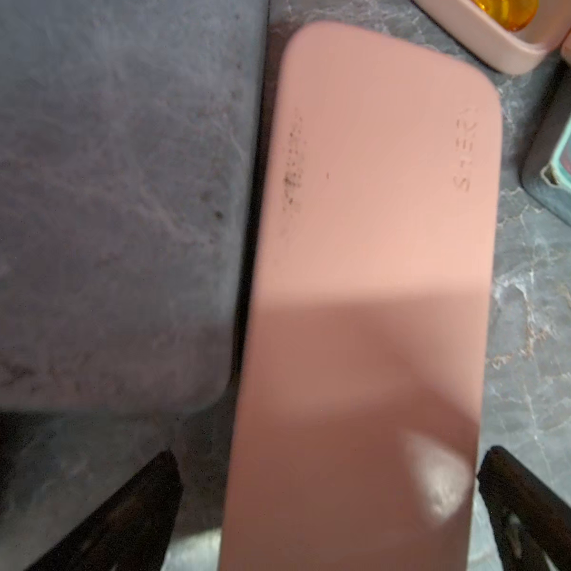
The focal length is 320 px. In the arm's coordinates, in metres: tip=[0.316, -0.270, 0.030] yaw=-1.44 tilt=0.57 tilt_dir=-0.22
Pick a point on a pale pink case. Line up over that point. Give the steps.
Pale pink case: at (352, 480)
Where the gripper would land: (331, 464)
Error right in the picture ~ 0.002 m
Error up in the picture ~ 0.002 m
Picture right, in the arm's axes = (cos(yaw), sin(yaw)) = (cos(-1.44), sin(-1.44)) = (0.130, -0.991)
Picture up, in the arm's axes = (-sin(yaw), cos(yaw)) = (0.991, 0.130)
Move = error right * picture right + error up * picture up = 0.002 * (0.130, -0.991) + 0.002 * (0.991, 0.130) = (0.002, -0.002) m
Target = tip + move = (0.316, -0.270) + (0.002, -0.002) = (0.318, -0.272) m
Length of the move = sqrt(0.002**2 + (-0.002)**2) = 0.003 m
Lined up already (within 0.02 m)? 0.003 < 0.02, so yes
